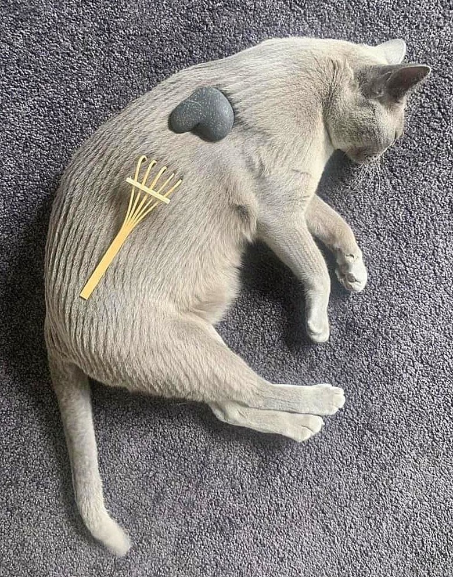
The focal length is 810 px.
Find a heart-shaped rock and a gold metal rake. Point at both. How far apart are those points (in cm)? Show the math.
Heart-shaped rock: pixel (204, 114), depth ≈ 74.3 cm
Gold metal rake: pixel (133, 215), depth ≈ 74.8 cm
Gap in the image plane ≈ 11.3 cm
Depth gap = 74.8 - 74.3 = 0.5 cm
Straight-line distance = √(gap in the image plane² + depth gap²) = √(11.3² + 0.5²) = 11.3 cm
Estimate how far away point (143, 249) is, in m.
0.763
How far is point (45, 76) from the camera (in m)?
0.905
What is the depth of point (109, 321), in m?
0.763
